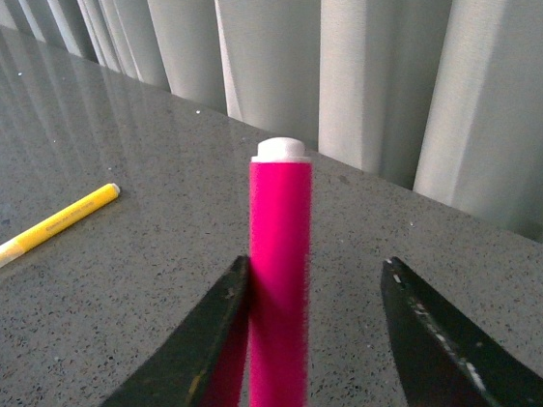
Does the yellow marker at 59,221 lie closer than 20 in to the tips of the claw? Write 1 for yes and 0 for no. 1
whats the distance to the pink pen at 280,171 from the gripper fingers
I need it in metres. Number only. 0.028
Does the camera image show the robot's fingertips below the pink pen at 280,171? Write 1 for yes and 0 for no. 1
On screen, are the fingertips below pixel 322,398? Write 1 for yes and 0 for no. 0
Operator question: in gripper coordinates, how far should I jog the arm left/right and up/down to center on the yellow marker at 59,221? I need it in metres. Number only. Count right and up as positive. (-0.207, -0.136)
